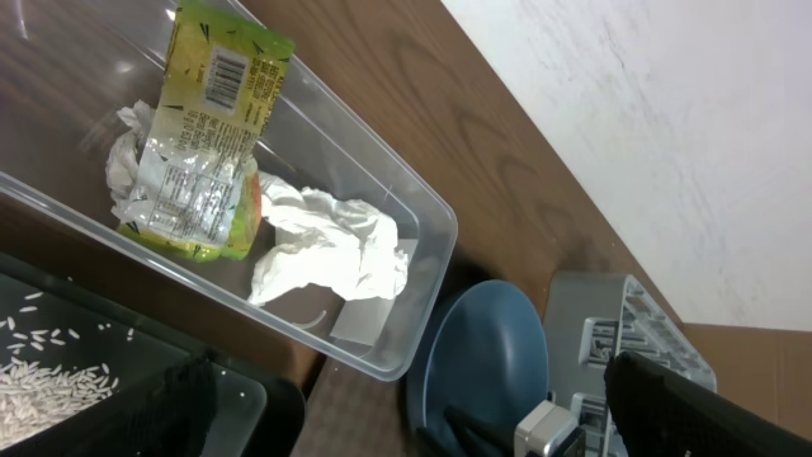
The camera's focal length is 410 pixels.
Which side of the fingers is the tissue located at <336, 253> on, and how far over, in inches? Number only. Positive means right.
-1.9
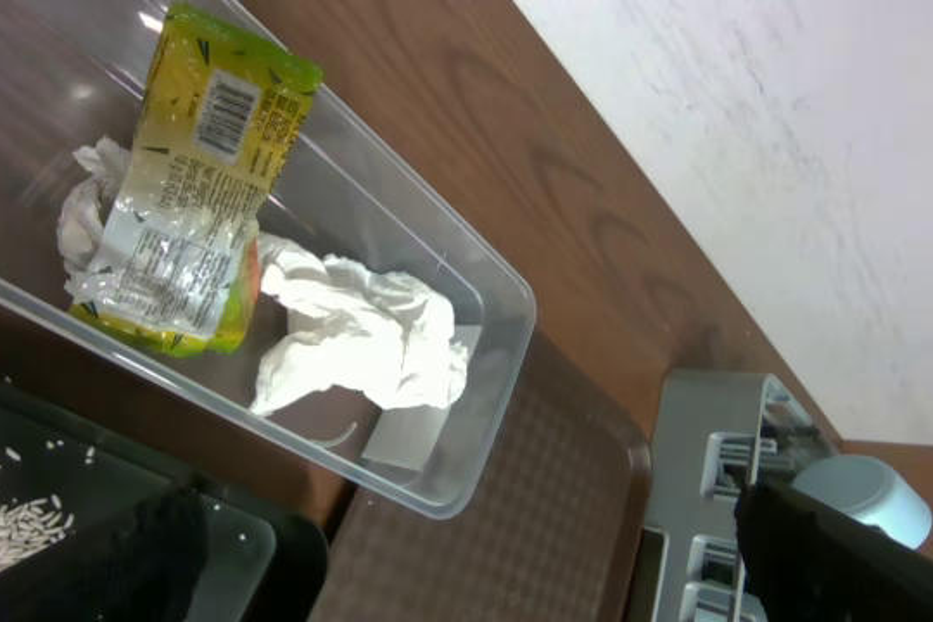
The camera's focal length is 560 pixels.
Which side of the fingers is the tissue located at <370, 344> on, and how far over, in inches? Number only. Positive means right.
-1.9
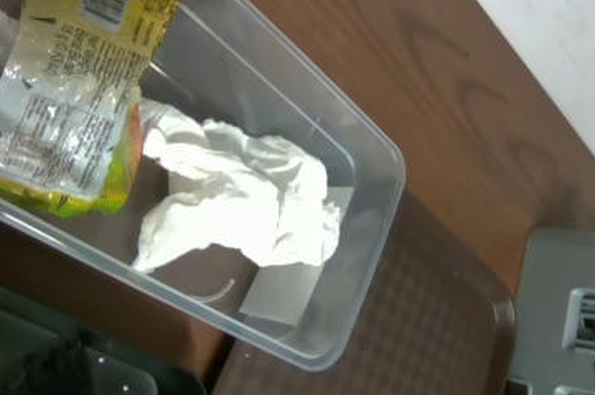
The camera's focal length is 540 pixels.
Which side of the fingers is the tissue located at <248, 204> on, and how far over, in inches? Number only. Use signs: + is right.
-1.9
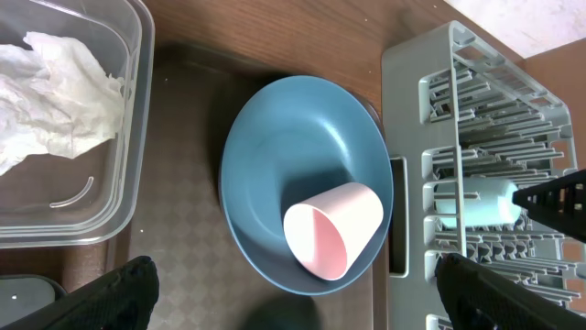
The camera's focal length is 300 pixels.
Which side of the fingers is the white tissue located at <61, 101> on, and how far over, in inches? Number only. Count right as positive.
-5.0
